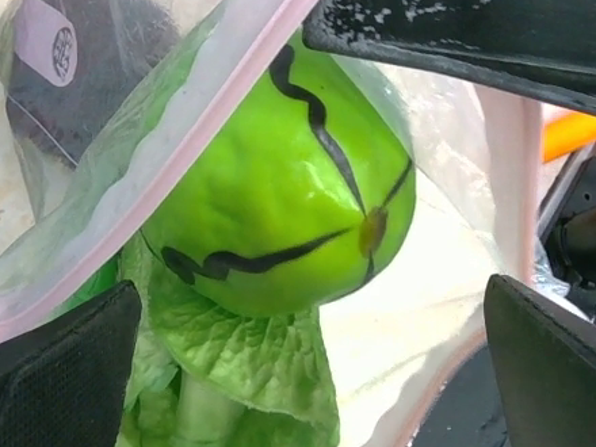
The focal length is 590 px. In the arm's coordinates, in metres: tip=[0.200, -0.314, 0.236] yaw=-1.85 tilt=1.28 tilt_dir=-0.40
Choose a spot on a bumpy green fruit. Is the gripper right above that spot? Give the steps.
Bumpy green fruit: at (279, 225)
Going straight down, the gripper lands at: (315, 291)
Gap right in the image: about -0.016 m
Gap up in the image: about 0.009 m
Image right, in the arm's axes = (cos(yaw), sin(yaw)) = (cos(-1.85), sin(-1.85)) = (-0.276, -0.961)
Image up, in the arm's axes = (-sin(yaw), cos(yaw)) = (0.961, -0.276)
Move = gap right * image right + gap up * image up = -0.016 * (-0.276, -0.961) + 0.009 * (0.961, -0.276) = (0.013, 0.013) m
Goal = tip + move = (0.200, -0.314) + (0.013, 0.013) = (0.213, -0.301) m
Length of the move = sqrt(0.013^2 + 0.013^2) = 0.018 m
Lined up (within 0.02 m)? 0.018 < 0.02, so yes
